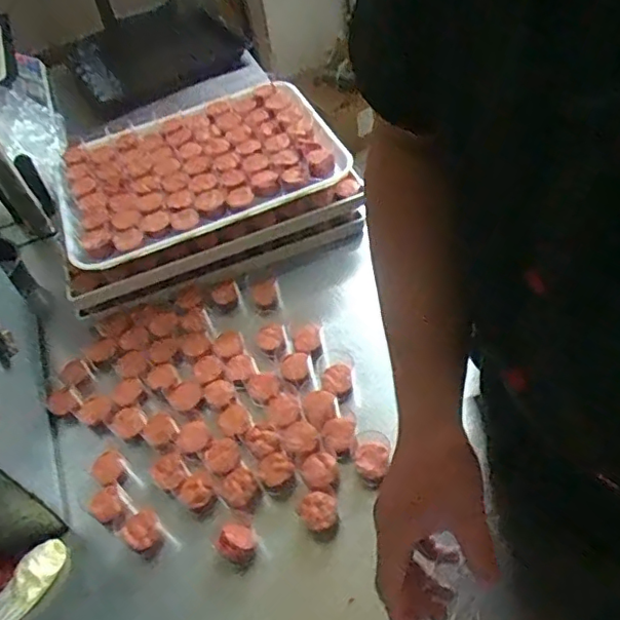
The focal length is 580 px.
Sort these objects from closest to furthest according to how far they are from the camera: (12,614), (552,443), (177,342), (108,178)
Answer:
(552,443) < (12,614) < (177,342) < (108,178)

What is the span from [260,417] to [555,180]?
1.422 feet

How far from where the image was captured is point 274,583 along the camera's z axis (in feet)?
2.014

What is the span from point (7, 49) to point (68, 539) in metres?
1.102

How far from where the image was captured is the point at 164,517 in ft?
2.129

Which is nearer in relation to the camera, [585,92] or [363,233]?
[585,92]

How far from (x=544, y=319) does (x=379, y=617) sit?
1.121 ft

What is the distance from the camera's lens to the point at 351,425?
67.2 cm

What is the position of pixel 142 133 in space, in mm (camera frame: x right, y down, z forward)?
(-266, -279, 928)

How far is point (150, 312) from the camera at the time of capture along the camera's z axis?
82.5 centimetres

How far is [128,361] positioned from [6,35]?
3.291ft

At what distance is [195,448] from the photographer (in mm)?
708

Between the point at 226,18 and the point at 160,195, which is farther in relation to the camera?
the point at 226,18

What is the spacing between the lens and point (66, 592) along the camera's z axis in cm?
62.7

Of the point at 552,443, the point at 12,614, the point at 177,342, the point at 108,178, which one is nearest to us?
the point at 552,443

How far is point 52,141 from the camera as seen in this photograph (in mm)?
1115

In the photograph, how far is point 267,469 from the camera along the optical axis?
0.667 meters

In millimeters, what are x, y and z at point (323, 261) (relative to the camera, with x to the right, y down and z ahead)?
(21, -73, 877)

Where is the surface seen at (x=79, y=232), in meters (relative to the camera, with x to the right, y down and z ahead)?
(-0.311, -0.105, 0.790)

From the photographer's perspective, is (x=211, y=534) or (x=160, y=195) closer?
(x=211, y=534)

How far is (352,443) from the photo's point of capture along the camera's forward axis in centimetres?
66.1

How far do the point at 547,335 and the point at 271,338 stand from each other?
0.410 meters

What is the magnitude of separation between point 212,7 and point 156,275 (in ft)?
5.768
